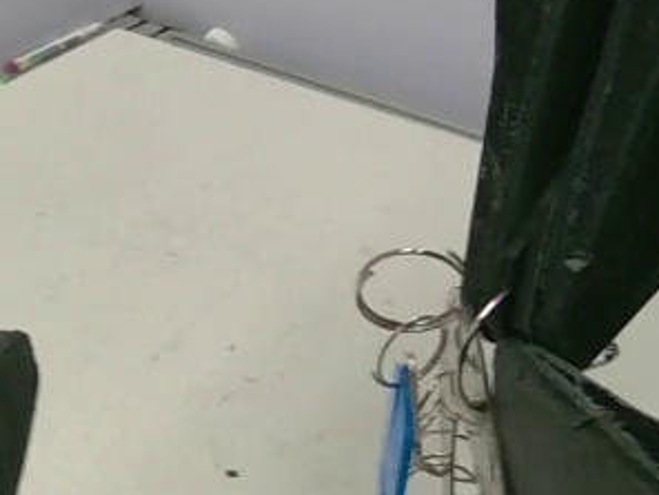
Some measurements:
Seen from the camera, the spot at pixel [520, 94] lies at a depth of 14.1 centimetres.
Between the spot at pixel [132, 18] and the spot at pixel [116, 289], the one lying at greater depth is the spot at pixel [132, 18].
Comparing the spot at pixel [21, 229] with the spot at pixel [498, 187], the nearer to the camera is the spot at pixel [498, 187].
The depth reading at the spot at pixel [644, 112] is 12.9 centimetres.
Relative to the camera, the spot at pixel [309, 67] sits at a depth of 93.9 centimetres.
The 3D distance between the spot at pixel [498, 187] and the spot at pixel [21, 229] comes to 57.2 centimetres.
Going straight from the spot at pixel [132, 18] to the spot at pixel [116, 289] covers 47.2 centimetres.
